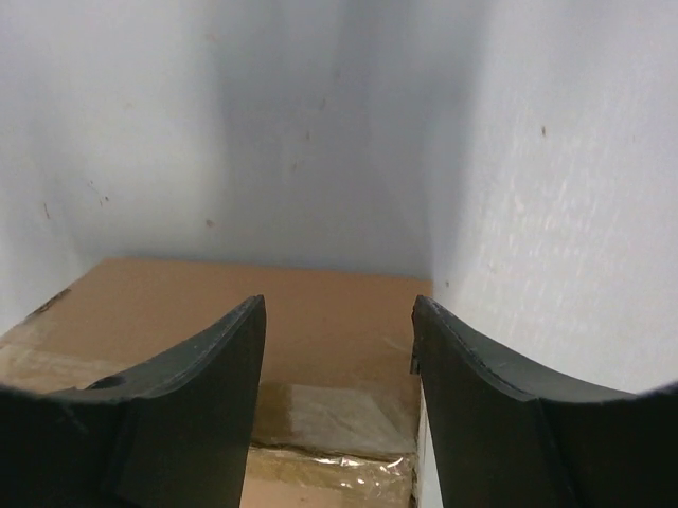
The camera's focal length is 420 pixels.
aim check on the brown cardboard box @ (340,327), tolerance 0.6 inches No
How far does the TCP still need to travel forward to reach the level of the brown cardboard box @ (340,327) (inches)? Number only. 0.2
